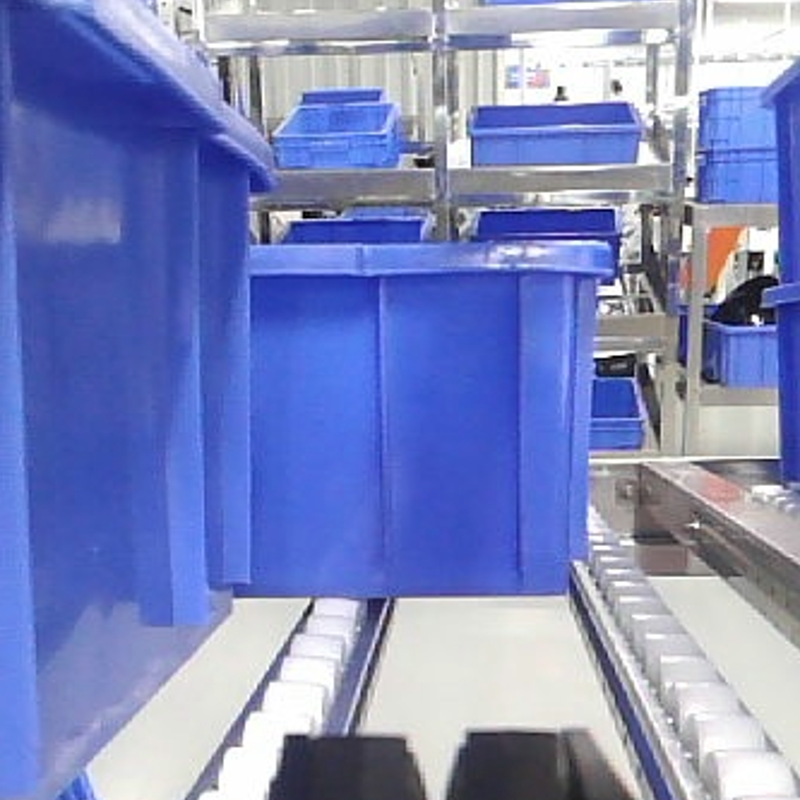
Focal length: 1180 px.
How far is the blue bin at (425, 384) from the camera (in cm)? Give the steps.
True size ≈ 17.0 cm
Edges: (425, 246), (425, 594)
Size in pixels = 594 − 246 = 348 px
Distance from the camera = focal length × true size / size in pixels = 1180 × 17.0 / 348 = 57.6 cm
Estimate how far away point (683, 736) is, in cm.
43.1
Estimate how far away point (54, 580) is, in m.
0.29
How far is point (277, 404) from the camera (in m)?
0.57
